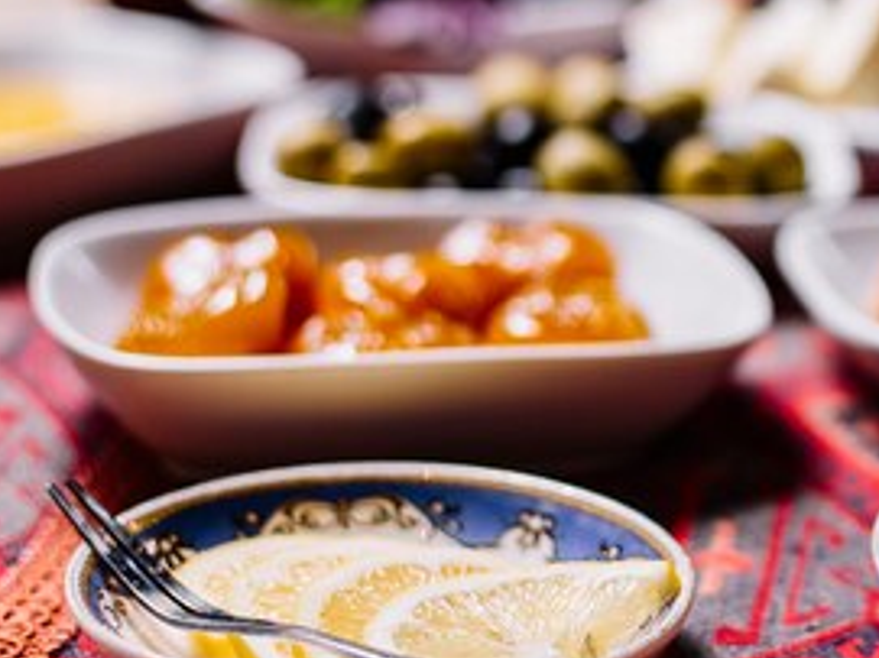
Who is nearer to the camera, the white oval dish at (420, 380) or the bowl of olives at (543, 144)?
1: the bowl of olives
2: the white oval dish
2
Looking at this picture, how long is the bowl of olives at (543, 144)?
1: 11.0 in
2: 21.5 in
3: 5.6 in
3
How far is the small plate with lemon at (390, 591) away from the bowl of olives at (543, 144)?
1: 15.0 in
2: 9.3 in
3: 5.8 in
2
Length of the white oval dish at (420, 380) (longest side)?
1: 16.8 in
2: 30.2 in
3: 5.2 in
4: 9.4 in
3
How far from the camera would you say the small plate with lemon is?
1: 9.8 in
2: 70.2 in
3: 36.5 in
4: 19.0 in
4
